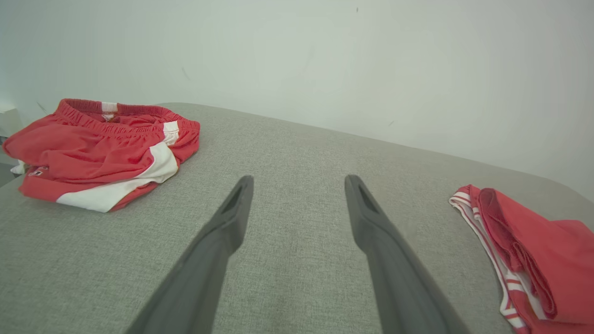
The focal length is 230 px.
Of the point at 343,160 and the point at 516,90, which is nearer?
the point at 343,160

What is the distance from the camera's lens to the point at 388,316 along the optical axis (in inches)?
2.34

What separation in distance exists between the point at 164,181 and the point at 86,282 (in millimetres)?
117

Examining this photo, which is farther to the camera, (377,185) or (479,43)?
(479,43)

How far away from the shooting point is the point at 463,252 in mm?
242

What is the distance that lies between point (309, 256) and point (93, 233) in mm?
195

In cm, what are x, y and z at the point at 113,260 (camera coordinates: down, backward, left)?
(7.7, -17.6, 15.1)

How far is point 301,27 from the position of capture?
540 mm

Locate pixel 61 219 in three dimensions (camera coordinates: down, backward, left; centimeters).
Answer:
(4.8, -19.5, 21.8)

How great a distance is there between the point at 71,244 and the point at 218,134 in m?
0.230

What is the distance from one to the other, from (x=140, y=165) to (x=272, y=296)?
18.5 cm

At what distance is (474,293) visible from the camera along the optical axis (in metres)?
0.207

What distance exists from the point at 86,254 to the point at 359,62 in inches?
24.34

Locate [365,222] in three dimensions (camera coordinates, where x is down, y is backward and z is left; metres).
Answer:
(0.019, -0.077, -0.023)

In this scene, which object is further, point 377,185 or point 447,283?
point 377,185

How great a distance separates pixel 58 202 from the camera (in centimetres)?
19.2

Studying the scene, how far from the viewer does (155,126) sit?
0.291 meters

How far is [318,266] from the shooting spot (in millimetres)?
202

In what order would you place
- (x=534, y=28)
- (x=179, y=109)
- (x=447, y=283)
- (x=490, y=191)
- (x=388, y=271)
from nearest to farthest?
(x=388, y=271) < (x=447, y=283) < (x=490, y=191) < (x=179, y=109) < (x=534, y=28)

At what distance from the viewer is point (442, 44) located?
0.548m

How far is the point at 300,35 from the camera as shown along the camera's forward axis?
0.549m

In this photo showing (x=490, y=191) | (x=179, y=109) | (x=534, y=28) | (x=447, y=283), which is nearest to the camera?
(x=447, y=283)

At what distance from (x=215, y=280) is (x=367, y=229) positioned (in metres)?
0.051
